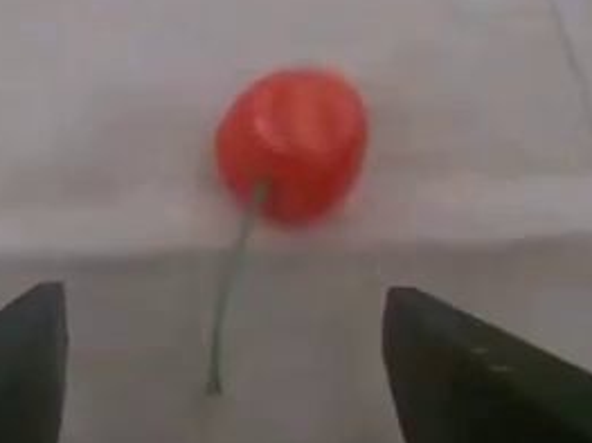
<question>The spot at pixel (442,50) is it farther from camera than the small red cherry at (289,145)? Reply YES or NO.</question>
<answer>YES</answer>
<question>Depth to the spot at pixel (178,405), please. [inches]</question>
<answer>Approximately 4.5 in.</answer>
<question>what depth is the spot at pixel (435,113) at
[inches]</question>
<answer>That's 5.8 in.</answer>
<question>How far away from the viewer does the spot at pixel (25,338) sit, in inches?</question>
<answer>It's about 3.2 in away.</answer>
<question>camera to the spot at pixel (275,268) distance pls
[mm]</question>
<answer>About 127 mm from the camera.</answer>
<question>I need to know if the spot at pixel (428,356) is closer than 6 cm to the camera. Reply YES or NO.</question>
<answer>NO</answer>
